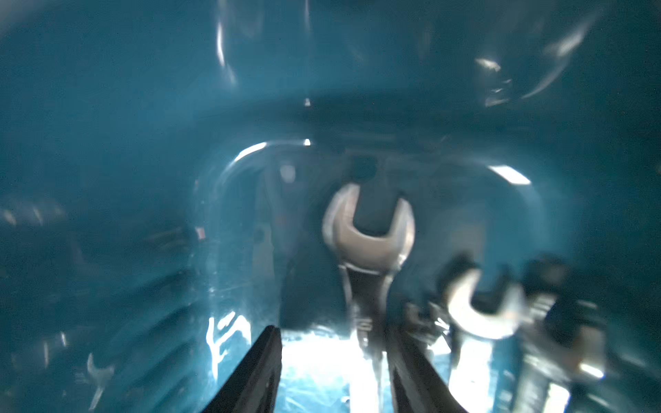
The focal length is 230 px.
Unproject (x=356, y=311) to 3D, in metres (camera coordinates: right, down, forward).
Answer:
(0.011, 0.041, 0.095)

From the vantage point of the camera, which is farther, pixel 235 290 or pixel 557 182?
pixel 235 290

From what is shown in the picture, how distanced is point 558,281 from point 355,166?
0.083 meters

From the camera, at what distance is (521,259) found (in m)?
0.085

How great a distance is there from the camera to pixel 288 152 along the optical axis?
8.8 centimetres

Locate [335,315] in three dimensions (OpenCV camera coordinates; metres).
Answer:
(0.003, 0.043, 0.097)

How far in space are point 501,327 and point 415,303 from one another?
3.3 centimetres

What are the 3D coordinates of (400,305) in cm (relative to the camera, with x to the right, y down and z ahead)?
(2.8, 3.8, 9.3)

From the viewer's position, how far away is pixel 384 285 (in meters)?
0.092

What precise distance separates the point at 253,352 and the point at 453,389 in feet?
0.270

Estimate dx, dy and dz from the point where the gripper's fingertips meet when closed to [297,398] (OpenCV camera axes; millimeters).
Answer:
(-15, 30, 9)

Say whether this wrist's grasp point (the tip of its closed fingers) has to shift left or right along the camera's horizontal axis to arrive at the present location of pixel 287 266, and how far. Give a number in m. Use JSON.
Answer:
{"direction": "left", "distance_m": 0.018}

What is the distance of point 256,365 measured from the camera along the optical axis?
0.071 m

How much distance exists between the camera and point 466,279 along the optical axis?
8.8 centimetres

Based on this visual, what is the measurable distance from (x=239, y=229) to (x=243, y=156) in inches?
1.12

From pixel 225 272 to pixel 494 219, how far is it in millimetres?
109

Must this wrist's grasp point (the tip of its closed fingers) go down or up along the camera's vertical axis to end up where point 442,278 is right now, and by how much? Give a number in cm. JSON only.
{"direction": "up", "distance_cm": 2.4}

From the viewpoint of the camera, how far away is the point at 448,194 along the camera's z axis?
8.5 centimetres

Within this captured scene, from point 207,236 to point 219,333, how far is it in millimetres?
42

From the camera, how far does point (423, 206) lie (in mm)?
86

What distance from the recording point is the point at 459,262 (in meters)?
0.088

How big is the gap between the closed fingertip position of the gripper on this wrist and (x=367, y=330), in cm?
1.5

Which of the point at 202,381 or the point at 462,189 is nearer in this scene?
the point at 462,189

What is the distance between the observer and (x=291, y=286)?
97mm
